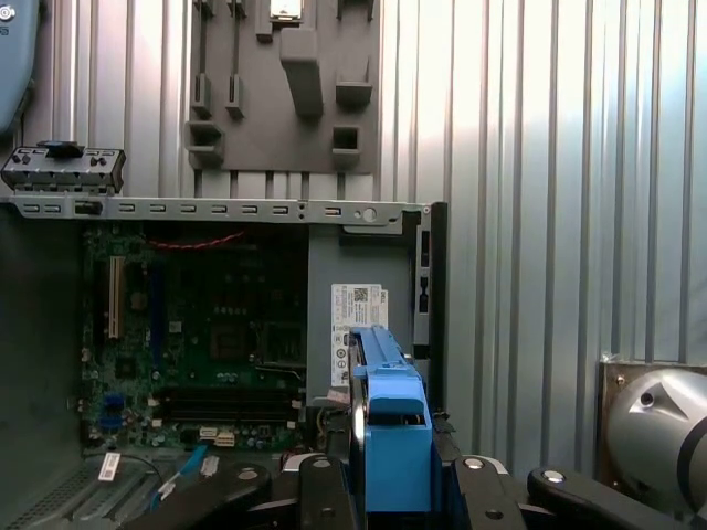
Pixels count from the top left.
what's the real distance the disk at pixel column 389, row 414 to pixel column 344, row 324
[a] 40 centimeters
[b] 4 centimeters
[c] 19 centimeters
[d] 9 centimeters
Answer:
c
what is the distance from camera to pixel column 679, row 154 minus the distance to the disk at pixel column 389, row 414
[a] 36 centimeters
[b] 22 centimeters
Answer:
a
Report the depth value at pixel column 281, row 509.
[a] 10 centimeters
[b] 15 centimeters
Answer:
a
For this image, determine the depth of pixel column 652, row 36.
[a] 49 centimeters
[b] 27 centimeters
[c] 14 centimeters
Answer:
a
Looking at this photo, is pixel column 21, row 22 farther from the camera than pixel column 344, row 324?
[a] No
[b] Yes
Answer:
b
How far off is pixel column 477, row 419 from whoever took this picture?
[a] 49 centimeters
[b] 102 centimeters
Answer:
a
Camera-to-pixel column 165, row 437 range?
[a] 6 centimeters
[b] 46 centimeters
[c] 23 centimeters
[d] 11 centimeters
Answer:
b
